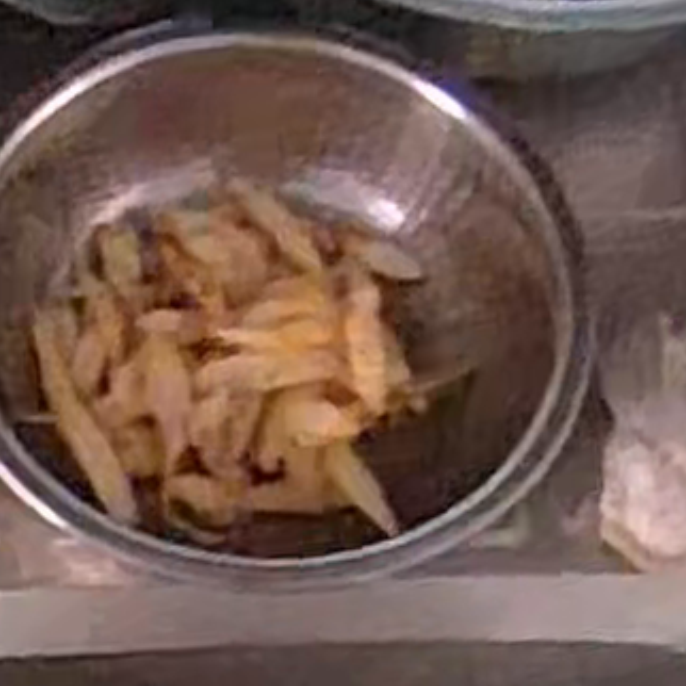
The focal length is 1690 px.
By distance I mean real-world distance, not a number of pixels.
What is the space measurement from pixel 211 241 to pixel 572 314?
148 millimetres

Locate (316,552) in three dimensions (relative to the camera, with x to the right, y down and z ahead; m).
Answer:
(-0.010, 0.078, 0.628)

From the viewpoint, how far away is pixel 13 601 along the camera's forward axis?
655mm

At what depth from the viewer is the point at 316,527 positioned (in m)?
0.629

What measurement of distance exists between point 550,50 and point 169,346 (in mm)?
247

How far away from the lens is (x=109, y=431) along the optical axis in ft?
2.128

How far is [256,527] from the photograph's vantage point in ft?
2.068

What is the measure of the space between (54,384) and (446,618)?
0.187 meters

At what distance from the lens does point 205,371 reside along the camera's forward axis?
64.0cm

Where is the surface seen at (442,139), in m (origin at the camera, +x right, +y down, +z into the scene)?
(0.040, -0.082, 0.700)

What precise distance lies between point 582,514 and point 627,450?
0.031 meters

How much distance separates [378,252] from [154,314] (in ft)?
0.357

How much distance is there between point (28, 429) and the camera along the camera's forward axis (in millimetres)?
644

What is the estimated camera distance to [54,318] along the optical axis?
671 mm

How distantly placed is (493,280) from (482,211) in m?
0.033

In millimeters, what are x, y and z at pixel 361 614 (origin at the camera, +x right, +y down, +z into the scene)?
(7, 112, 696)

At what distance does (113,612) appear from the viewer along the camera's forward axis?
0.661 metres

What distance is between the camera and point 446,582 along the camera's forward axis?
69.7 centimetres
